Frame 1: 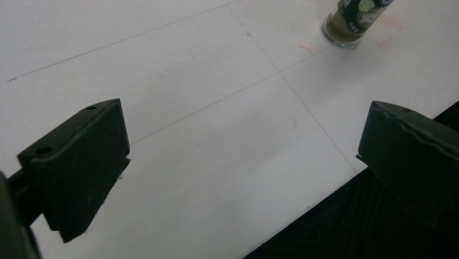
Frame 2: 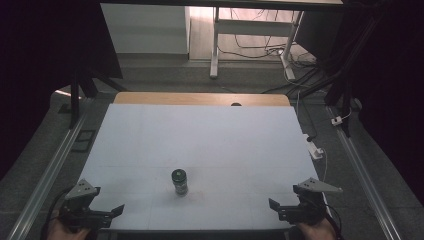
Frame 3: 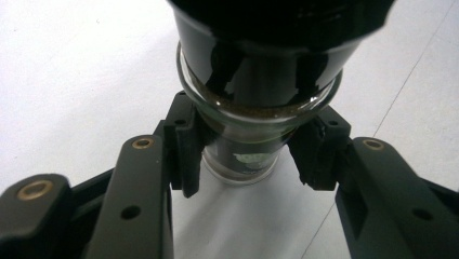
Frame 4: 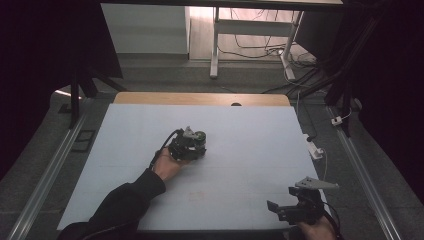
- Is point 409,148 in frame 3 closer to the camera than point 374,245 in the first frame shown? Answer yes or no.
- yes
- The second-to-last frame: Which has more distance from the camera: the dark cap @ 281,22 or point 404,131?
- point 404,131
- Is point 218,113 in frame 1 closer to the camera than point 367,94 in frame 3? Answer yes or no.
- no
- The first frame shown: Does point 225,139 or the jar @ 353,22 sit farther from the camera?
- the jar @ 353,22
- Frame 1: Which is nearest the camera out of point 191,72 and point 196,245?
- point 196,245
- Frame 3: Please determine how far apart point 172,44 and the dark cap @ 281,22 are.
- 146 millimeters
